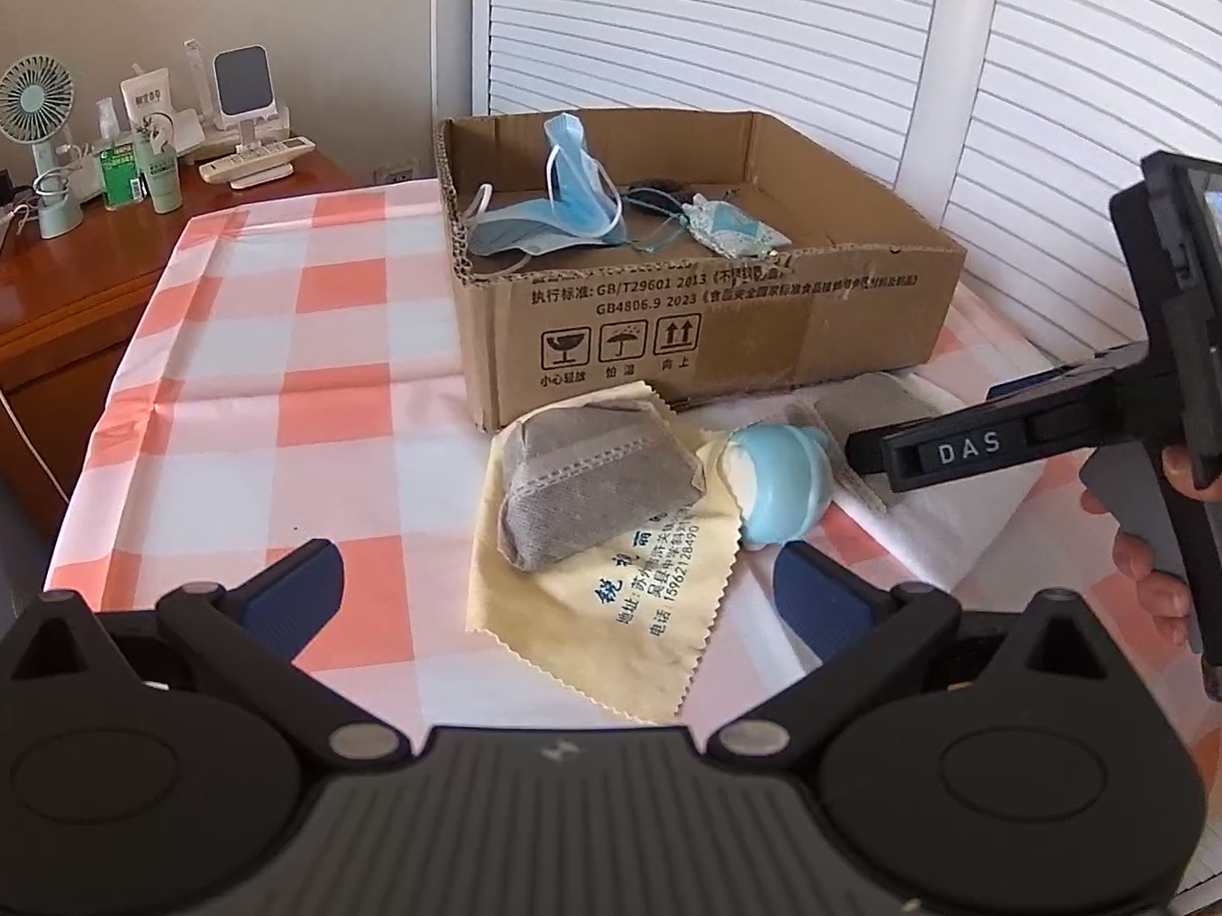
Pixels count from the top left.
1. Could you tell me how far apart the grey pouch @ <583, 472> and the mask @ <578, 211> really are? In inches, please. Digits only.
7.7
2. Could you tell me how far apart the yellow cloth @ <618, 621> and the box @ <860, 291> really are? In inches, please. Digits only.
7.4
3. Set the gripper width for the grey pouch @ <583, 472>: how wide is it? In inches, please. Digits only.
2.2
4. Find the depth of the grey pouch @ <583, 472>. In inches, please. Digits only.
9.7
